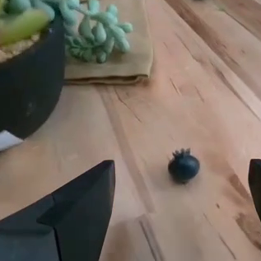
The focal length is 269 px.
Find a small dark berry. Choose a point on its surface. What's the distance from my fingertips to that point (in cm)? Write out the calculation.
Where the fingertips would meet: pixel (185, 170), depth ≈ 10.9 cm
Small dark berry: pixel (184, 165), depth ≈ 12.6 cm
Ahead = object depth − fingertip depth = 12.6 − 10.9 = 1.7 cm
Right of the fingertips ≈ 0.1 cm
Down from the fingertips ≈ 0.1 cm
Distance = √(ahead² + right² + down²) = √(1.7² + 0.1² + 0.1²) = 1.7 cm
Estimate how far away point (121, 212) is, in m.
0.12
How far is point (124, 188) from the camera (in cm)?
12.9
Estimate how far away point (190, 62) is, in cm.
20.1
